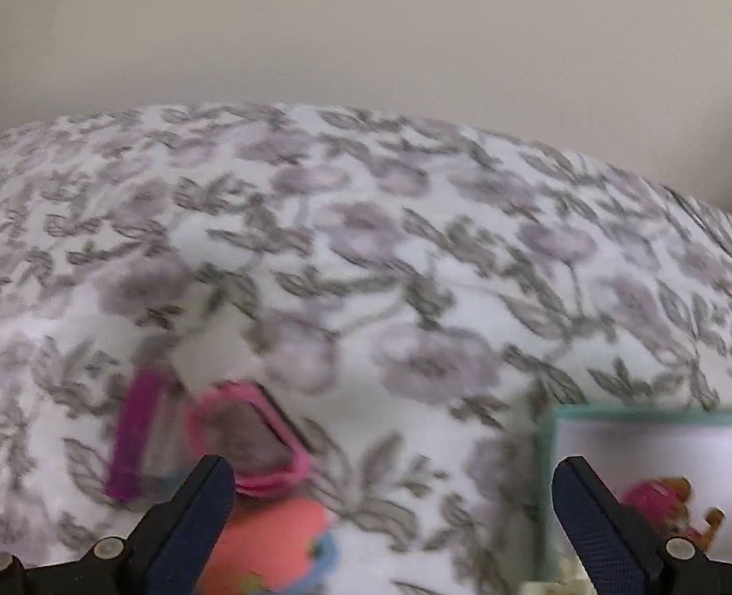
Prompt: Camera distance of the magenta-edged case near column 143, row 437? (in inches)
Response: I'd estimate 8.1 inches.

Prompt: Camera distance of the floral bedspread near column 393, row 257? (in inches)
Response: I'd estimate 11.5 inches.

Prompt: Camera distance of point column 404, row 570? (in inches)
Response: I'd estimate 6.7 inches.

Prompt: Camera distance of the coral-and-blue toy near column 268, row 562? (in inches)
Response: I'd estimate 5.6 inches.

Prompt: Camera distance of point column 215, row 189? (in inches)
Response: I'd estimate 13.6 inches.

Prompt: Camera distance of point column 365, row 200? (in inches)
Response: I'd estimate 13.1 inches.

